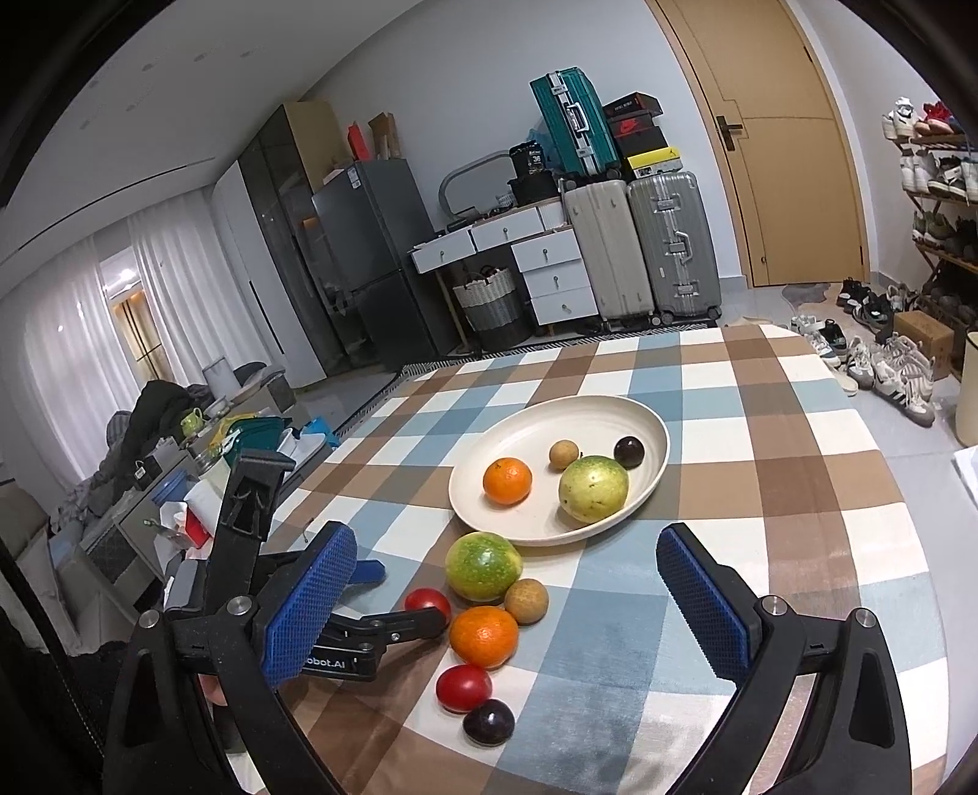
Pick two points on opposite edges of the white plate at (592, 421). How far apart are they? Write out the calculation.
True span: about 20.0 cm
Edges: (452, 505), (668, 438)
Apparent span = sqrt((668 - 452)^2 + (505 - 438)^2) = 226 px
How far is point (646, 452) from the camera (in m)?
0.323
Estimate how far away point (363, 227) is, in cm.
209.2
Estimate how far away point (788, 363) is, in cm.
36.4
